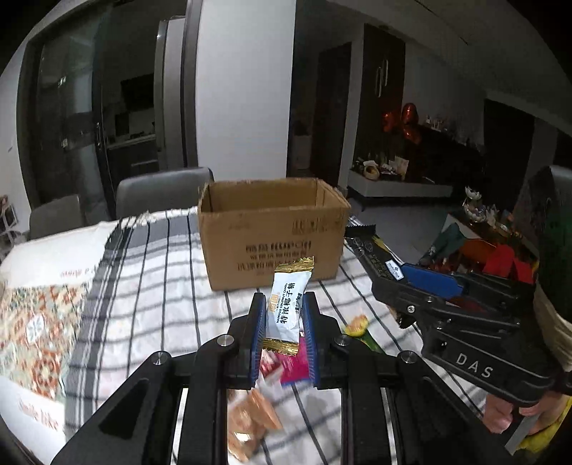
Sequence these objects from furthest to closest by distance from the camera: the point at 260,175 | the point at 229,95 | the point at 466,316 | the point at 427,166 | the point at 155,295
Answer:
1. the point at 427,166
2. the point at 260,175
3. the point at 229,95
4. the point at 155,295
5. the point at 466,316

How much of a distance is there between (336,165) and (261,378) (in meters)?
2.95

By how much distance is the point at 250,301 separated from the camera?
36.0cm

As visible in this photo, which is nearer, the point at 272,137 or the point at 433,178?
the point at 272,137

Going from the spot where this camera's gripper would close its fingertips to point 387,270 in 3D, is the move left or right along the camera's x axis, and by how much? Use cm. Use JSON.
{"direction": "right", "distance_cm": 8.0}

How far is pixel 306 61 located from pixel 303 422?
3.96 metres

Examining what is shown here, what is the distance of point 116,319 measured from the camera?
28.9 centimetres

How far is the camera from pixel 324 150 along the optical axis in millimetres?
3052

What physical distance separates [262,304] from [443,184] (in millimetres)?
3584

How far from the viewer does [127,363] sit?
0.23 m

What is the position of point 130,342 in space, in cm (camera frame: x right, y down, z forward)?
(-24.3, 15.7, 26.1)

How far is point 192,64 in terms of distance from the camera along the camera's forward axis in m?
0.88

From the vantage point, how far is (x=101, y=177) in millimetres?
1117

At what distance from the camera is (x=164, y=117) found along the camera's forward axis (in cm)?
117.7

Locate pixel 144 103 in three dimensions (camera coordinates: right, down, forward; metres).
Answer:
(-2.167, -2.178, 2.407)

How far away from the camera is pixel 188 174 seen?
661 millimetres

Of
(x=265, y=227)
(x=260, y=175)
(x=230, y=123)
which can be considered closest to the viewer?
(x=265, y=227)

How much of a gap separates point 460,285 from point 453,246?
48.8cm

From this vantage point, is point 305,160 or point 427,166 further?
point 305,160

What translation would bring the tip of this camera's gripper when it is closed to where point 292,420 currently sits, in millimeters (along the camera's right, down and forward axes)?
(11, 178, 71)

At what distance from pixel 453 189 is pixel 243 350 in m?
3.96

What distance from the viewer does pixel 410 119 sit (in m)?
2.10

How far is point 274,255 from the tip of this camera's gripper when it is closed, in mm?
217

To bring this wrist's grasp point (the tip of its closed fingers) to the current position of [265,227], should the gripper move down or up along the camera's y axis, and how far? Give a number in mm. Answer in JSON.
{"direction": "up", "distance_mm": 57}

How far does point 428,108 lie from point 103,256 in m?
3.62

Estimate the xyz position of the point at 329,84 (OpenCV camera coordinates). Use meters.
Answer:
(0.658, -2.276, 2.506)

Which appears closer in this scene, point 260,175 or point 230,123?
point 230,123
